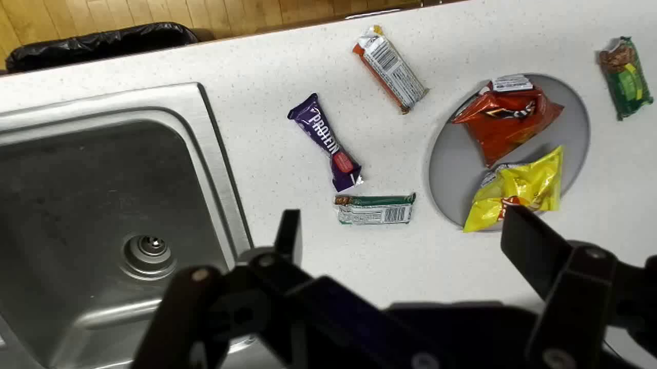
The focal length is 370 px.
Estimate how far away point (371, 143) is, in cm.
55.3
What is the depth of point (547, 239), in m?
0.13
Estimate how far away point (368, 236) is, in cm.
62.3
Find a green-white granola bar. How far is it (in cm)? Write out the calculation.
Location: (378, 210)
Opposite edges: (338, 210), (412, 208)
Apparent size = √((412 − 338)² + (210 − 208)²) = 74 px
Real size ≈ 11.6 cm
Depth = focal length × real size / apparent size = 370 × 11.6 / 74 = 58.0 cm
